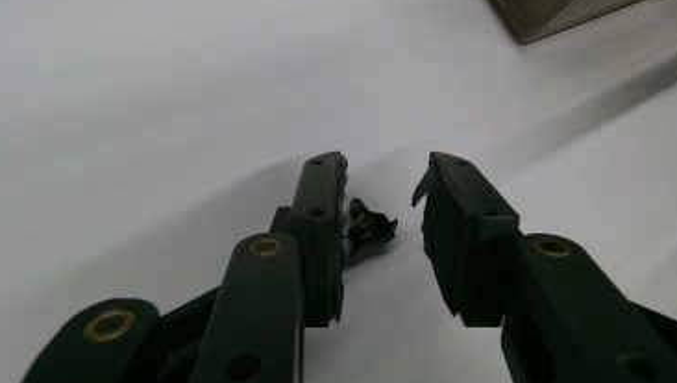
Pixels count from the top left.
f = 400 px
### What depth would a depth sensor at the camera report for pixel (x=319, y=269)? Answer in a sentence.
The depth of pixel (x=319, y=269) is 3.0 inches.

### What depth would a depth sensor at the camera report for pixel (x=344, y=219)? Answer in a sentence.
From where the picture was taken, pixel (x=344, y=219) is about 4.5 inches away.

### Say whether pixel (x=0, y=172) is located less than 2 inches from the camera that shot this.
No.

### Report the point-to-point distance between pixel (x=0, y=172) and pixel (x=650, y=171). Answer in a sentence.
Going straight from pixel (x=0, y=172) to pixel (x=650, y=171) covers 8.3 inches.

### Give an estimate of the distance between pixel (x=344, y=219) and pixel (x=17, y=217). Answer in a sentence.
The direct distance between pixel (x=344, y=219) and pixel (x=17, y=217) works out to 3.1 inches.

